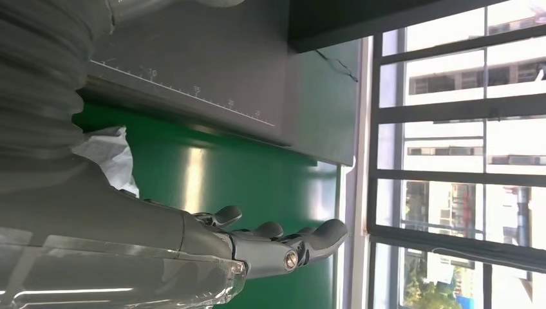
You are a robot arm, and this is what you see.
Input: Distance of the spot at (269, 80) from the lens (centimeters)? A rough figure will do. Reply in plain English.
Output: Measured from the camera, the spot at (269, 80) is 36 centimeters away.
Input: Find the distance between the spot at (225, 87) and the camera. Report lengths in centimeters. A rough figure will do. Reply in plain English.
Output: Judging by eye, the spot at (225, 87) is 30 centimeters from the camera.
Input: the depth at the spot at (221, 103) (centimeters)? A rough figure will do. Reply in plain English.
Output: The camera's distance to the spot at (221, 103) comes out to 30 centimeters.
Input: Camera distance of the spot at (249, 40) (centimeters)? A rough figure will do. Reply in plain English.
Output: The spot at (249, 40) is at a depth of 33 centimeters.
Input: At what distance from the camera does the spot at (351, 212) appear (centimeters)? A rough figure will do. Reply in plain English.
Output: The spot at (351, 212) sits 220 centimeters from the camera.
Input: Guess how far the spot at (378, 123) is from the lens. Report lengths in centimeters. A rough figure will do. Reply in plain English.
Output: The spot at (378, 123) appears at a camera distance of 230 centimeters.
